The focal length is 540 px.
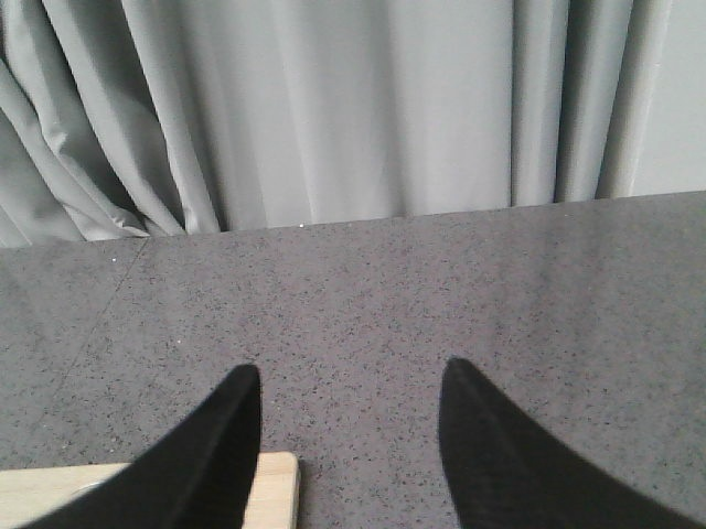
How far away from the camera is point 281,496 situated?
337 millimetres

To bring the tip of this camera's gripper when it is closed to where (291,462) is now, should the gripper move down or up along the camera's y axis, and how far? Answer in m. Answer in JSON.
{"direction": "down", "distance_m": 0.107}

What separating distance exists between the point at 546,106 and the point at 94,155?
0.490 m

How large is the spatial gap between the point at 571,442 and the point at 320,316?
237 millimetres

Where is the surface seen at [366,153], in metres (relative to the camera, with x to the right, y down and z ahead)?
(0.011, -0.111, 0.604)

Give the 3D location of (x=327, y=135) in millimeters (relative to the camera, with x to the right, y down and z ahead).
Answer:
(-32, -128, 587)

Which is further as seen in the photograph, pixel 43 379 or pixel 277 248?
pixel 277 248

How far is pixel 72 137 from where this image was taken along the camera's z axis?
1.868ft

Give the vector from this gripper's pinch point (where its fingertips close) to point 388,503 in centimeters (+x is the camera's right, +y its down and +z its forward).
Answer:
(2.0, 12.9, 23.2)

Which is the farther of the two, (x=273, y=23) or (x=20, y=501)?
(x=273, y=23)

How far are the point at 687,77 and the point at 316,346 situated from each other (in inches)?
18.05

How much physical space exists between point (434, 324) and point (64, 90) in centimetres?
43.3

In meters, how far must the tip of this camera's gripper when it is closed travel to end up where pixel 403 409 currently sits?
0.307

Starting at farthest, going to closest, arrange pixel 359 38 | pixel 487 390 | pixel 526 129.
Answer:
pixel 526 129 > pixel 359 38 > pixel 487 390

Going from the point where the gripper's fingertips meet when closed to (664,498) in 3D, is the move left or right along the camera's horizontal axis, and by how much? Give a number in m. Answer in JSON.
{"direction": "right", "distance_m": 0.188}

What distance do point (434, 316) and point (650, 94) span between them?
1.079ft

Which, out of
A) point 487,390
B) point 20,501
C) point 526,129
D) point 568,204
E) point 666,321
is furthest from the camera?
point 568,204

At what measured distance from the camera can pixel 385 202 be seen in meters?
0.640

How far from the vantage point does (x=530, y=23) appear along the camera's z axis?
0.521 m

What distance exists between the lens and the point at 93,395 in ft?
1.487

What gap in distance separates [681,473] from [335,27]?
1.518ft

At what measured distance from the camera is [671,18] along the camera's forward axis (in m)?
0.518

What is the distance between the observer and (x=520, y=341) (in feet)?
1.498

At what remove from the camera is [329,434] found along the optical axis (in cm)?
39.7

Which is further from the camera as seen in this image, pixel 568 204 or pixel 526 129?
pixel 568 204

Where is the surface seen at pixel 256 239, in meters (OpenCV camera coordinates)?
(-0.118, -0.016, 0.633)

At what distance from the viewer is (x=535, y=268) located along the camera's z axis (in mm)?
536
